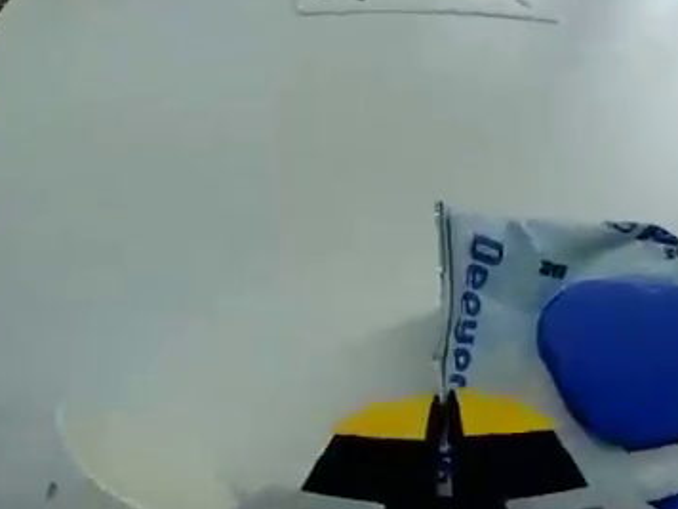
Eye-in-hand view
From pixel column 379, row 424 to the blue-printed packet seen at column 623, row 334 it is 107 mm.
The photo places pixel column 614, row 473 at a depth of 116 mm.
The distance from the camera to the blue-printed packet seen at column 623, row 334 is 127 mm.
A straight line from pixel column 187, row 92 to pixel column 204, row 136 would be 49 mm long.
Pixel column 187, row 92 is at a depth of 249 mm.
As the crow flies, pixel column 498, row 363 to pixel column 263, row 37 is 284 mm.
